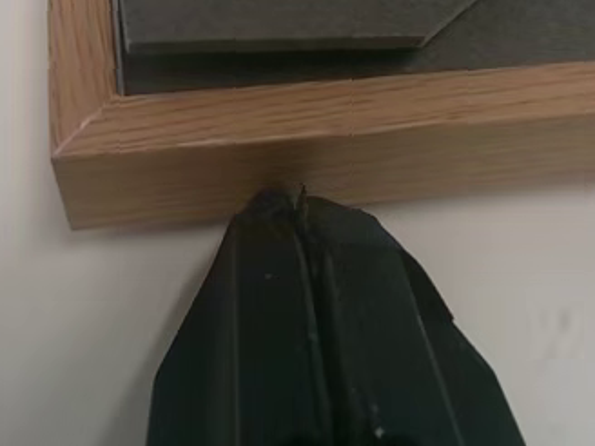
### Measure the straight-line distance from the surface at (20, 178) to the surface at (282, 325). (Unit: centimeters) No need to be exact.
6 cm

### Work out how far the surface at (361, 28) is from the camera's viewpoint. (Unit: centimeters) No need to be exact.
9 cm

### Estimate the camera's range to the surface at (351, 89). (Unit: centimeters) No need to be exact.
9 cm

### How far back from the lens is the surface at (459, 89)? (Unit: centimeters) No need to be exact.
9 cm

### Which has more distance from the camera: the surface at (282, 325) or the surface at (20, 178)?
the surface at (20, 178)

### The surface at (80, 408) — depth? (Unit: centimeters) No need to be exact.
9 cm

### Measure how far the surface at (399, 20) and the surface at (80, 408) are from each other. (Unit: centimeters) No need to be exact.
7 cm

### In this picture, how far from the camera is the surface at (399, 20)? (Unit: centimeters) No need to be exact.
9 cm

